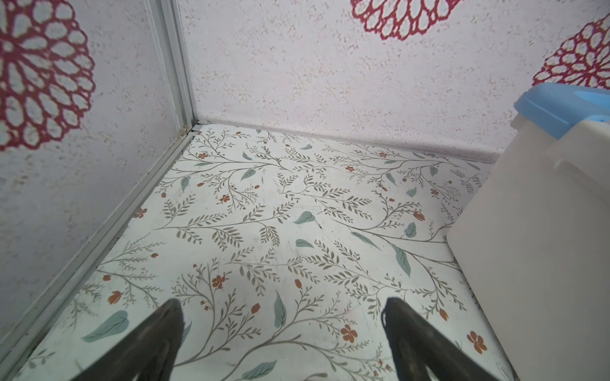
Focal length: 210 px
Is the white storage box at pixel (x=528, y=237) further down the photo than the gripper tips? no
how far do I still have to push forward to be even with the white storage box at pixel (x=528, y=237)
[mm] 86
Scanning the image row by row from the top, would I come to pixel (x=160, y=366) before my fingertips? no
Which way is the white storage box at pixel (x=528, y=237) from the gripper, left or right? right
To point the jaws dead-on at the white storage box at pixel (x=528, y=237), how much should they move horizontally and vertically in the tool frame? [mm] right 216, then down 32
